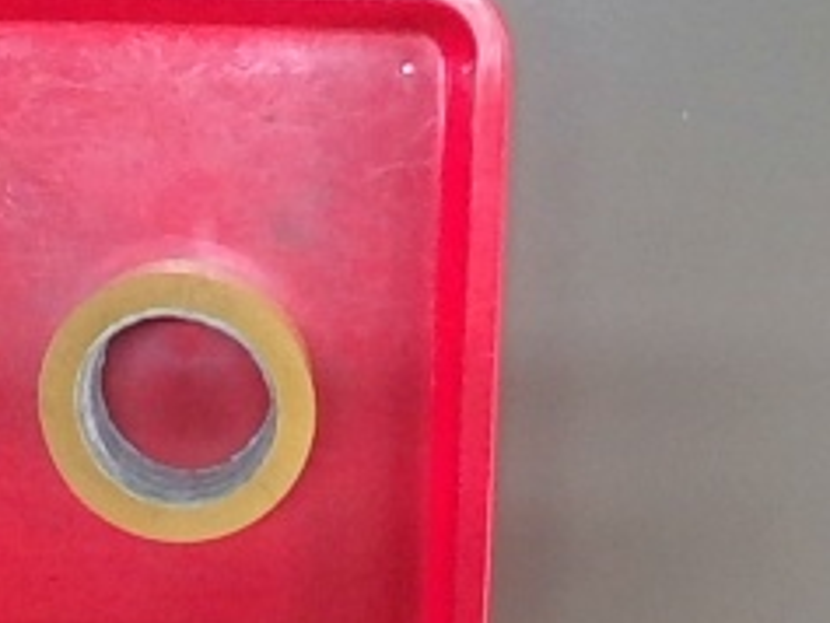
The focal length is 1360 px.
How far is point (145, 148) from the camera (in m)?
0.575
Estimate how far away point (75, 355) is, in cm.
54.1
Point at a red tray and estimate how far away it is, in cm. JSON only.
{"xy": [229, 169], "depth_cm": 57.8}
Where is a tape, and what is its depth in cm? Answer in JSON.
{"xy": [159, 502], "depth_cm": 55.0}
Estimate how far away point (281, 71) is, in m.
0.571
